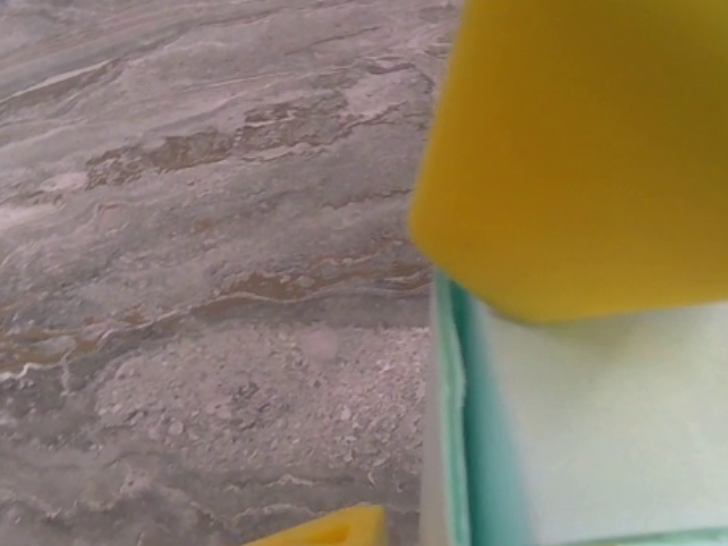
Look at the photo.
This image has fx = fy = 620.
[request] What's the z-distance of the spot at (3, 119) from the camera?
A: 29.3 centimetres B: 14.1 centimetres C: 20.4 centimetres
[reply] A
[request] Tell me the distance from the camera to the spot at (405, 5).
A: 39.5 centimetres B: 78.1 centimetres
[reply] A
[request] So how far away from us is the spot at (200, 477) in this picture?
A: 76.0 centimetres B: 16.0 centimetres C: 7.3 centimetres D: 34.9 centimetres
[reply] B
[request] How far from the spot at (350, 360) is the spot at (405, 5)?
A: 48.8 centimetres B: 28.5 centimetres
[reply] B
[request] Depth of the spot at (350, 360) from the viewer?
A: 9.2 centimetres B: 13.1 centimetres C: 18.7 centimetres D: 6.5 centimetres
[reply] C
